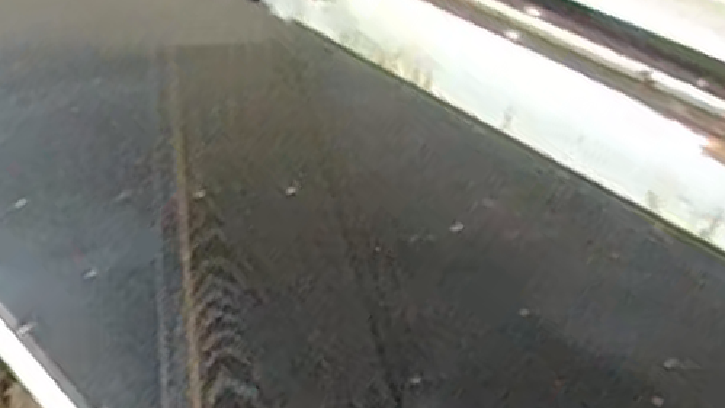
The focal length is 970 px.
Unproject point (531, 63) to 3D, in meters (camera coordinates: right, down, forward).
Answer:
(0.236, -0.197, 1.362)

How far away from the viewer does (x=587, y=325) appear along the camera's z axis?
2.843ft

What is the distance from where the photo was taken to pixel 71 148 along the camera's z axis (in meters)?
1.00

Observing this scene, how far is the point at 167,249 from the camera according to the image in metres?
0.88

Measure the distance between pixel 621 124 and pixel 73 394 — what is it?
2.684 ft

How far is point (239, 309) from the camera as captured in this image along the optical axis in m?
0.82

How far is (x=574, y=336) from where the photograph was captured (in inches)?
33.78

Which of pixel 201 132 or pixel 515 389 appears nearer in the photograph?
pixel 515 389

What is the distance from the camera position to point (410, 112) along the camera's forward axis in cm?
103.3

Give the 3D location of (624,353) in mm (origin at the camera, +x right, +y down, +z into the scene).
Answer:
(225, 129, 842)

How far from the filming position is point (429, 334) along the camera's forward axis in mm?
832

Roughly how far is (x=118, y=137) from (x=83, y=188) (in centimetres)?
8.8

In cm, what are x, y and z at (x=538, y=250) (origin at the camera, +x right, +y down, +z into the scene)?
(16.8, 4.5, 93.4)

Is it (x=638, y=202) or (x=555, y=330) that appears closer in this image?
(x=555, y=330)

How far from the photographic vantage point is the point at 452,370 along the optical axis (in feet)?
2.62

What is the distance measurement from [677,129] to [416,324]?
22.56 inches

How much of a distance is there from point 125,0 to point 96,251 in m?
0.50

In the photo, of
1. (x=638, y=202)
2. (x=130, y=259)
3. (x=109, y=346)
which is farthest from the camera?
(x=638, y=202)

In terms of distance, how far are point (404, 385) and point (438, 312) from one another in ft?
0.32

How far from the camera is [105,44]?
1182 mm

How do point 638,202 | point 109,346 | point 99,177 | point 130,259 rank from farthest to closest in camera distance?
point 638,202 > point 99,177 > point 130,259 > point 109,346

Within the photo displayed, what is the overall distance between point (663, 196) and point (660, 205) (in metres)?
0.01

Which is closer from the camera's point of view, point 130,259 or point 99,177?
point 130,259
